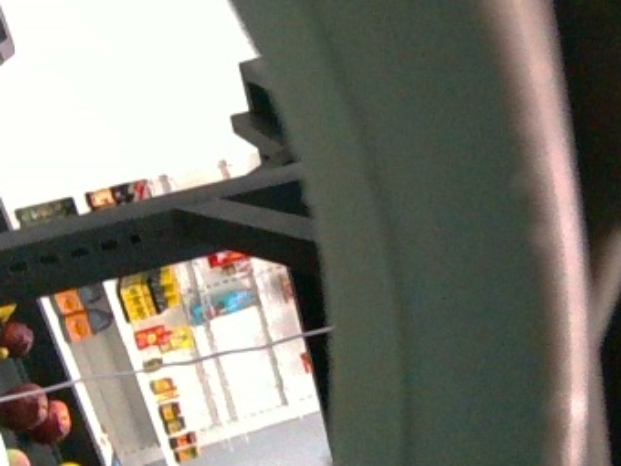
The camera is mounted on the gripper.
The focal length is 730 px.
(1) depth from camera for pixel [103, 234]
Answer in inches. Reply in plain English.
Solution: The z-distance from the camera to pixel [103, 234] is 26.3 in.
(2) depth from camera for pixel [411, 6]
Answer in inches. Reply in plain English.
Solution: The z-distance from the camera to pixel [411, 6] is 1.8 in.
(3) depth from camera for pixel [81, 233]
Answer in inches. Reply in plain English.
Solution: The z-distance from the camera to pixel [81, 233] is 26.2 in.
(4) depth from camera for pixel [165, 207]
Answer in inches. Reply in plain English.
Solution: The z-distance from the camera to pixel [165, 207] is 26.5 in.
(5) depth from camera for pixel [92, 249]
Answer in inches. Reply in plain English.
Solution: The z-distance from the camera to pixel [92, 249] is 26.5 in.
